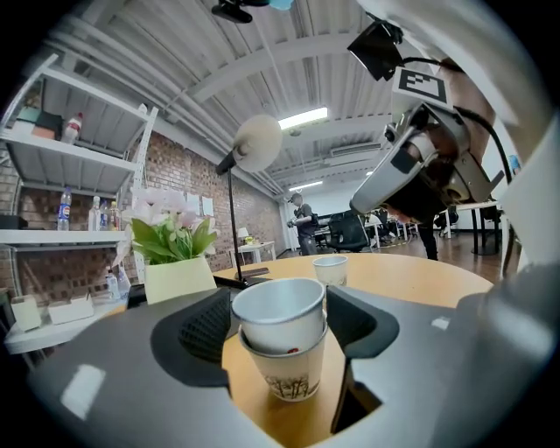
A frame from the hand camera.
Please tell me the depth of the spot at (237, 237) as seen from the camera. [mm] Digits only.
2536

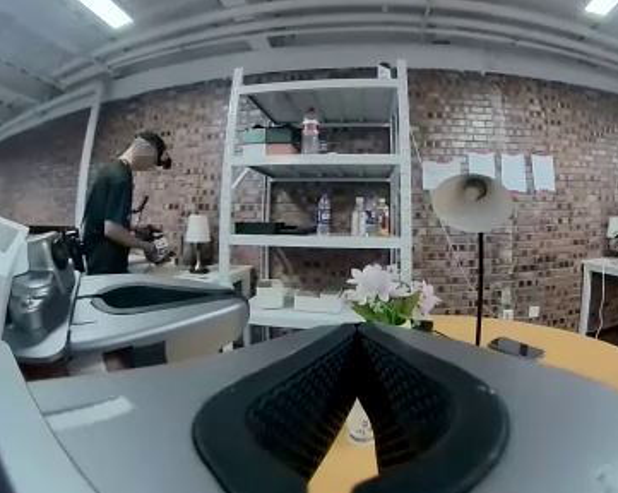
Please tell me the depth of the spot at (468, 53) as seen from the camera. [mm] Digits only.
1486

